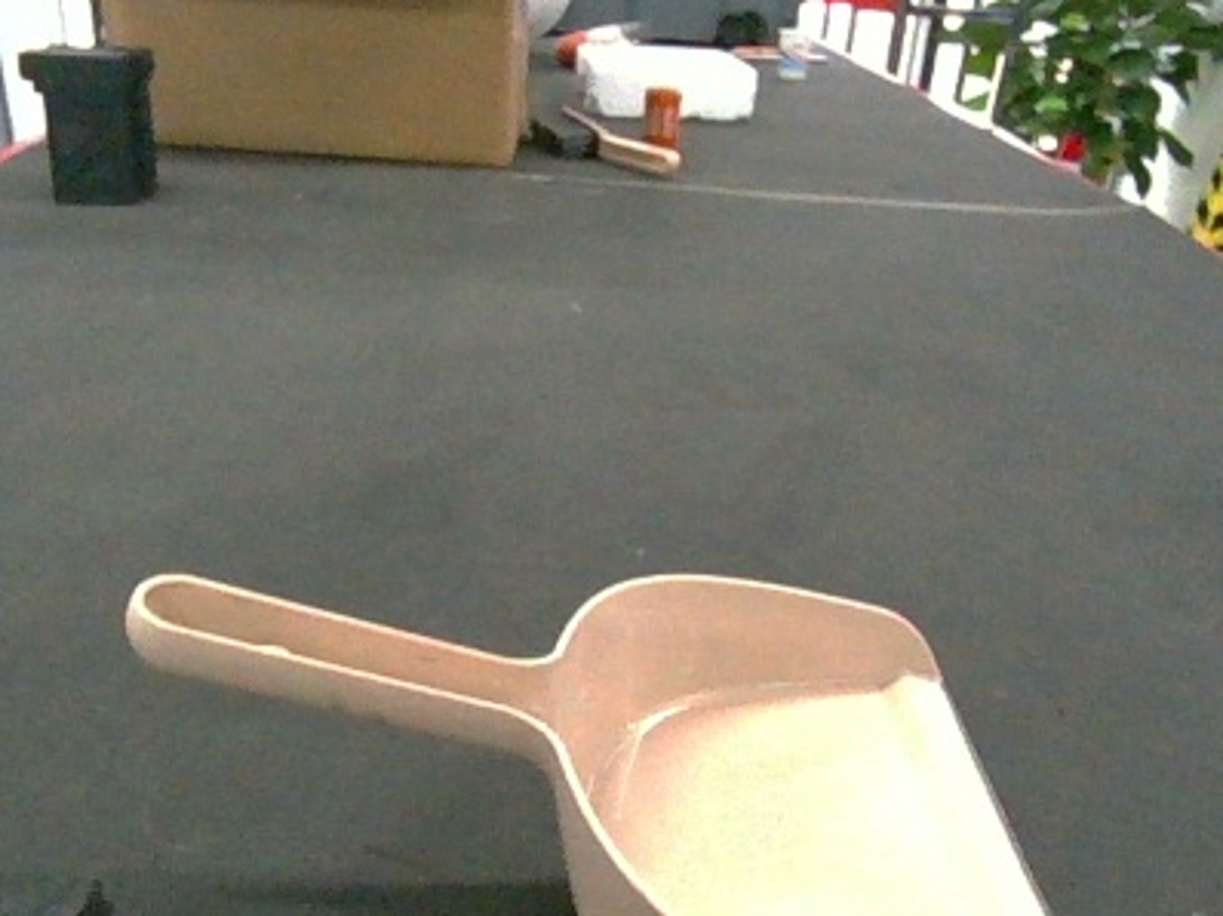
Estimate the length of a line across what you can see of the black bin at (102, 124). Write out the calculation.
Actual span ≈ 9.8 cm
Edges: (46, 127), (151, 123)
Span in the image = √((151 - 46)² + (127 - 123)²) = 105 px
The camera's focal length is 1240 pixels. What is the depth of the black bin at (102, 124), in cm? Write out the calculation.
Distance = focal length · actual span / span in the image = 1240 · 9.8 / 105 = 115.7 cm
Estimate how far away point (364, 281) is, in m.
1.054
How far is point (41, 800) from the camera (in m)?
0.423
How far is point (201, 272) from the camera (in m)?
1.057
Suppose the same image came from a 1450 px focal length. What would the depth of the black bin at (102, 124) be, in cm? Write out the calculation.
Distance = focal length · actual span / span in the image = 1450 · 9.8 / 105 = 135.3 cm
